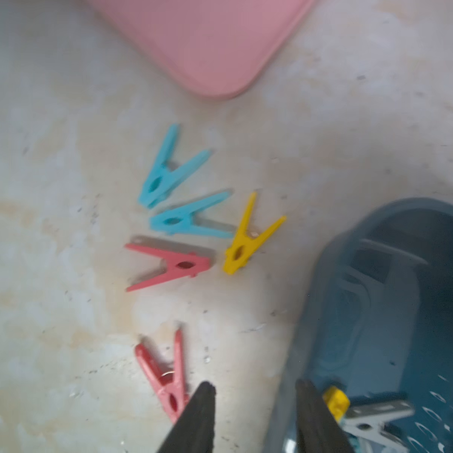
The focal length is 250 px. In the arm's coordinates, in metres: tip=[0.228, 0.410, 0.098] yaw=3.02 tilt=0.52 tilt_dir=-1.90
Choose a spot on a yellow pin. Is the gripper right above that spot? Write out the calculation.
Yellow pin: pixel (243, 247)
Where the gripper would land: (246, 317)
Offset right in the picture ≈ -0.003 m
Offset up in the picture ≈ 0.046 m
Picture right, in the arm's axes = (cos(yaw), sin(yaw)) = (cos(3.02), sin(3.02)) = (-0.993, 0.121)
Picture up, in the arm's axes = (-sin(yaw), cos(yaw)) = (-0.121, -0.993)
Move = offset right · picture right + offset up · picture up = -0.003 · (-0.993, 0.121) + 0.046 · (-0.121, -0.993) = (-0.003, -0.046) m
Target = tip + move = (0.228, 0.410) + (-0.003, -0.046) = (0.225, 0.364) m
Length of the move = √((-0.003)² + (-0.046)²) = 0.046 m
Lined up (within 0.02 m)? 0.046 ≥ 0.02, so no
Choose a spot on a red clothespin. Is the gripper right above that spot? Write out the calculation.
Red clothespin: pixel (185, 265)
Where the gripper would land: (246, 317)
Offset right in the picture ≈ -0.042 m
Offset up in the picture ≈ 0.035 m
Picture right, in the arm's axes = (cos(yaw), sin(yaw)) = (cos(3.02), sin(3.02)) = (-0.993, 0.121)
Picture up, in the arm's axes = (-sin(yaw), cos(yaw)) = (-0.121, -0.993)
Move = offset right · picture right + offset up · picture up = -0.042 · (-0.993, 0.121) + 0.035 · (-0.121, -0.993) = (0.037, -0.040) m
Target = tip + move = (0.228, 0.410) + (0.037, -0.040) = (0.265, 0.370) m
Length of the move = √(0.037² + (-0.040)²) = 0.054 m
Lined up (within 0.02 m)? 0.054 ≥ 0.02, so no
